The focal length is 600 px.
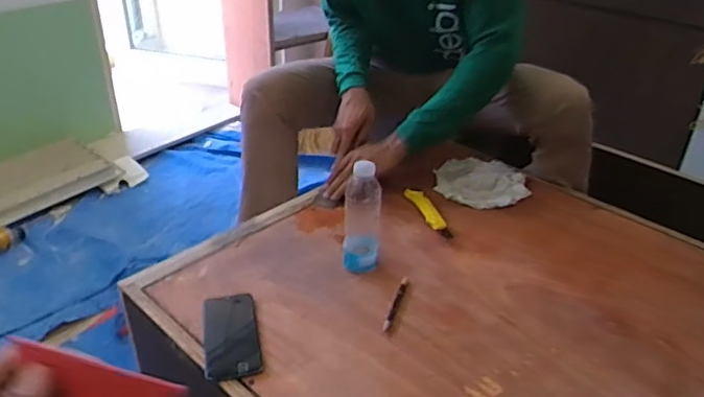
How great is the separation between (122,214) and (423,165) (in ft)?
2.986

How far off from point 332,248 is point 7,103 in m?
1.382

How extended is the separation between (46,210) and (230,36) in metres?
0.812

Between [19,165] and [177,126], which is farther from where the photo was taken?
[177,126]

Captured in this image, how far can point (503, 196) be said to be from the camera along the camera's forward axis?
1.124 metres

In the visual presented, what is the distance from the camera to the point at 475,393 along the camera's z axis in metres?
0.751

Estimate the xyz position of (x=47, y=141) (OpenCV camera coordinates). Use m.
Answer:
(-0.986, -0.184, 1.932)

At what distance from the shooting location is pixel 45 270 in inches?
58.04

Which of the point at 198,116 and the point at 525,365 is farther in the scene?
the point at 198,116

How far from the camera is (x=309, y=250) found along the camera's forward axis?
1.013 metres

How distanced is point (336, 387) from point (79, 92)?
155.8 centimetres

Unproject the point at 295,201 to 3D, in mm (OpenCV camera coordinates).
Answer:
(-109, 5, 1142)

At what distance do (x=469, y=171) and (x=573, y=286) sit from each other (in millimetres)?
360

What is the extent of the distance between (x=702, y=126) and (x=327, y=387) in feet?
4.439

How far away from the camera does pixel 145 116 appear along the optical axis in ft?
6.957

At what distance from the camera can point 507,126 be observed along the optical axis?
4.092ft

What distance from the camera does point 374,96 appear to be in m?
1.389

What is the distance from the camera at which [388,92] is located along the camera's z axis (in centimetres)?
136.5

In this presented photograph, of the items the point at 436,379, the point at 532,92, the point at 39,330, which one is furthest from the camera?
the point at 39,330

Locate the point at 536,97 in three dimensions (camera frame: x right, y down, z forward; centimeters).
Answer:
(35.4, -19.4, 114.7)

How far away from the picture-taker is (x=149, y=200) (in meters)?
1.735

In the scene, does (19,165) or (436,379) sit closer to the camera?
(436,379)

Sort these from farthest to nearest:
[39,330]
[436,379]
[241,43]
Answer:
[241,43] > [39,330] > [436,379]
